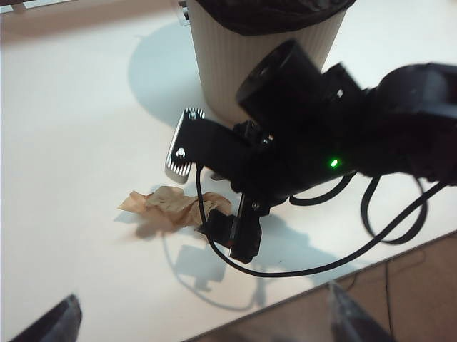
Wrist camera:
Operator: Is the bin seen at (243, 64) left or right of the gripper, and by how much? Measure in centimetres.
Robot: Taken left-right from the claw, the bin seen at (243, 64) is located 2 centimetres right.
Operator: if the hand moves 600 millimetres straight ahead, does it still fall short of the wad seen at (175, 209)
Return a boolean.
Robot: false
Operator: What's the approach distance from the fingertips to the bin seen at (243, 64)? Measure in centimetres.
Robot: Counting only the direction the gripper points, the bin seen at (243, 64) is ahead of the jaw tips by 36 centimetres.
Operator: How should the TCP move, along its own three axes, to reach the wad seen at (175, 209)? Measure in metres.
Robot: In the end effector's frame, the offset from the fingertips to the wad seen at (175, 209) is 0.07 metres left, 0.17 metres down and 0.29 metres forward.
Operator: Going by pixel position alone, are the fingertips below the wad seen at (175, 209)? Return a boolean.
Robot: True.
